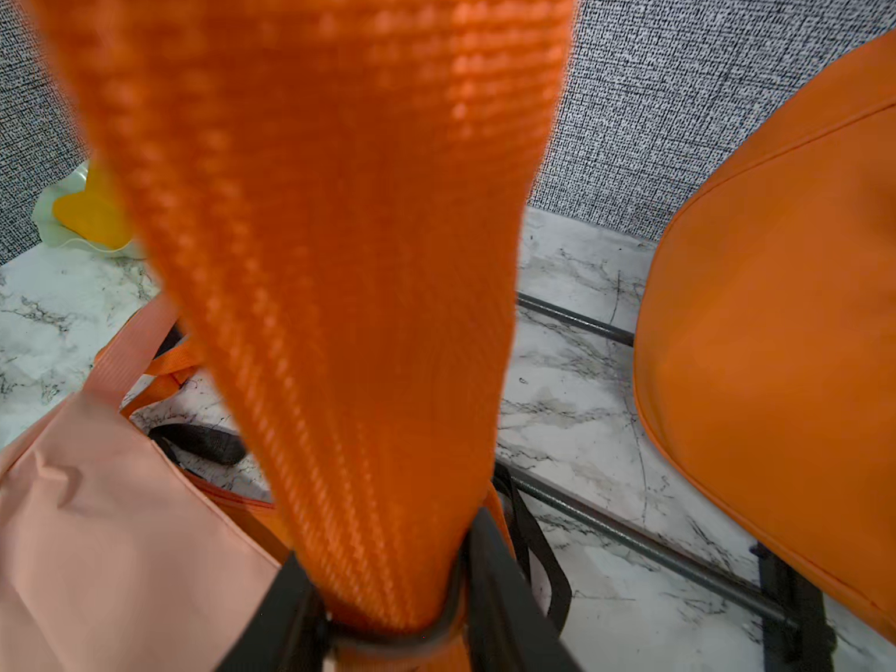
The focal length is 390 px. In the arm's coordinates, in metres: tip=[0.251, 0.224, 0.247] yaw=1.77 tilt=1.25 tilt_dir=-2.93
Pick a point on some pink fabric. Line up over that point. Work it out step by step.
Pink fabric: at (92, 568)
Spot straight below the gripper: (410, 663)
Offset right in the picture ≈ -0.176 m
Offset up in the picture ≈ 0.028 m
Picture right, in the arm's axes = (cos(yaw), sin(yaw)) = (cos(1.77), sin(1.77)) = (-0.198, 0.980)
Picture up, in the arm's axes = (-sin(yaw), cos(yaw)) = (-0.980, -0.198)
Move = offset right · picture right + offset up · picture up = -0.176 · (-0.198, 0.980) + 0.028 · (-0.980, -0.198) = (0.007, -0.178) m
Goal = tip + move = (0.251, 0.224) + (0.007, -0.178) = (0.258, 0.046) m
Length of the move = √(0.007² + (-0.178)²) = 0.178 m
Lined up before moving (within 0.02 m)? 0.178 ≥ 0.02, so no
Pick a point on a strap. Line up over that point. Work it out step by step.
Strap: at (123, 360)
Spot straight below the gripper: (410, 663)
Offset right in the picture ≈ -0.255 m
Offset up in the picture ≈ 0.188 m
Picture right, in the arm's axes = (cos(yaw), sin(yaw)) = (cos(1.77), sin(1.77)) = (-0.198, 0.980)
Picture up, in the arm's axes = (-sin(yaw), cos(yaw)) = (-0.980, -0.198)
Move = offset right · picture right + offset up · picture up = -0.255 · (-0.198, 0.980) + 0.188 · (-0.980, -0.198) = (-0.134, -0.287) m
Goal = tip + move = (0.251, 0.224) + (-0.134, -0.287) = (0.117, -0.063) m
Length of the move = √((-0.134)² + (-0.287)²) = 0.317 m
Lined up before moving (within 0.02 m)? 0.317 ≥ 0.02, so no
